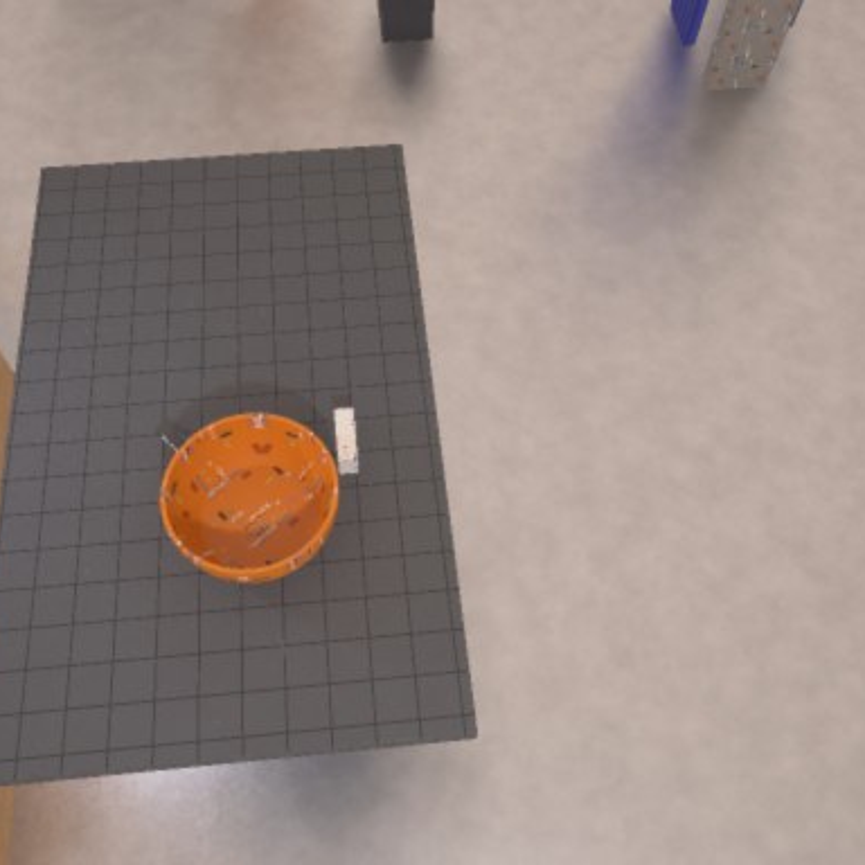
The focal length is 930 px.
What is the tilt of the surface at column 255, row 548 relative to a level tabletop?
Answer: Approximately 0 deg.
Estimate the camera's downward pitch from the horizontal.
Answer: Approximately 61 deg.
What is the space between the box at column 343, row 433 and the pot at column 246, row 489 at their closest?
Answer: Approximately 1.7 cm.
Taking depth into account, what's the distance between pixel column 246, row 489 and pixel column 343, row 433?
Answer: Approximately 12.5 cm.
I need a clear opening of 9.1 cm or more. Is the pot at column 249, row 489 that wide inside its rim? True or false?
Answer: True.
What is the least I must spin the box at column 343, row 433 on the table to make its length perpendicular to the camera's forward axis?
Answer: Approximately 83 deg.
